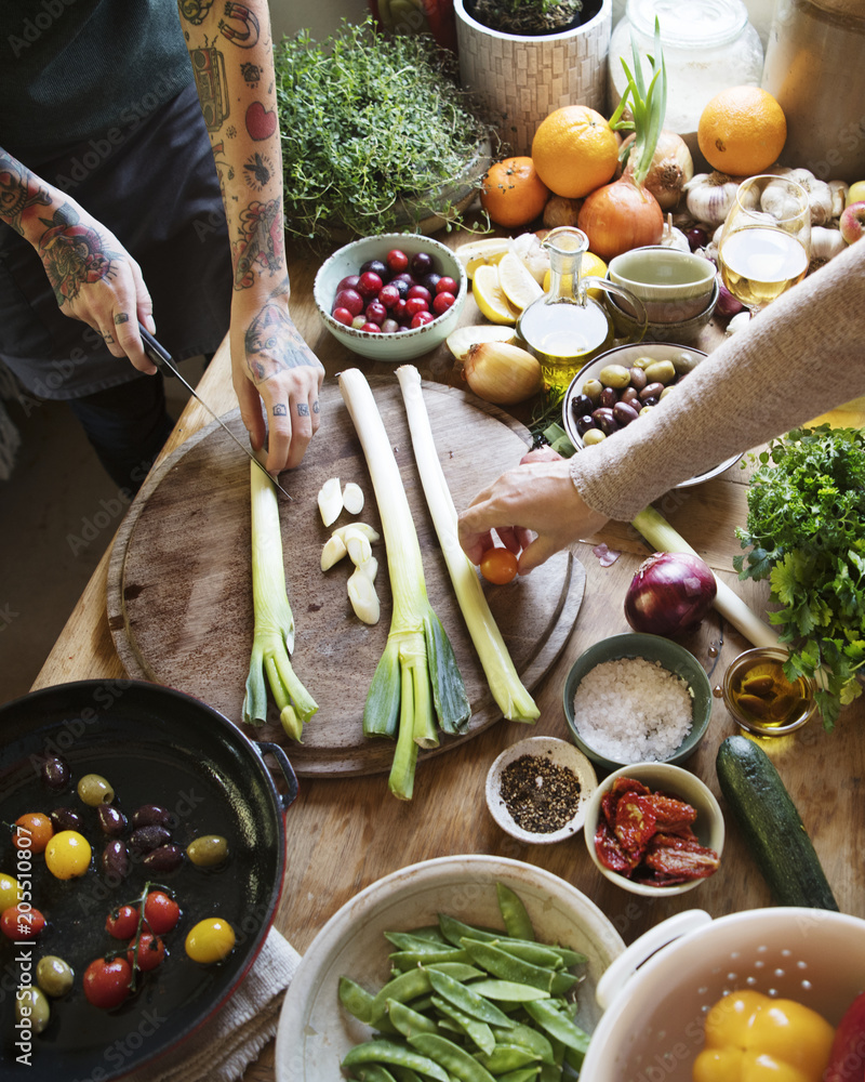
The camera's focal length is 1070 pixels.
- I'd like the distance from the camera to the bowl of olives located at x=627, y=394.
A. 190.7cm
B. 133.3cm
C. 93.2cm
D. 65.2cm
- C
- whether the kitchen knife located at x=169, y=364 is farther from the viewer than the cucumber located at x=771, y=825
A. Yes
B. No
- A
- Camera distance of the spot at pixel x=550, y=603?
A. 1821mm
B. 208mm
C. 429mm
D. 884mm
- D
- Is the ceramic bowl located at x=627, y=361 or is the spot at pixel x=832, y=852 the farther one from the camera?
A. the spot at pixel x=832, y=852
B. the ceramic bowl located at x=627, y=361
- B
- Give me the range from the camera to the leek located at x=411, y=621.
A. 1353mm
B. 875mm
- B
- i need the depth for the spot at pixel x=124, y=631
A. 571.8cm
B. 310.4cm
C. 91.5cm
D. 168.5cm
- C
